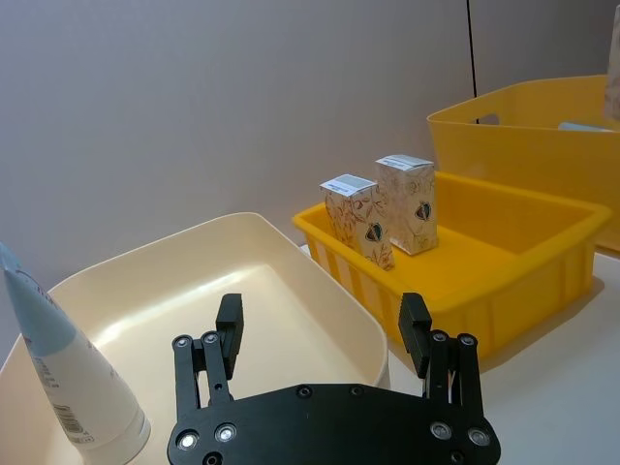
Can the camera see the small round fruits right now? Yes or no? no
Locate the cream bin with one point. <320, 299>
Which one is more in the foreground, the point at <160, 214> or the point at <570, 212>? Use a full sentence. In the depth comparison of the point at <160, 214> and the point at <570, 212>, the closer one is the point at <570, 212>.
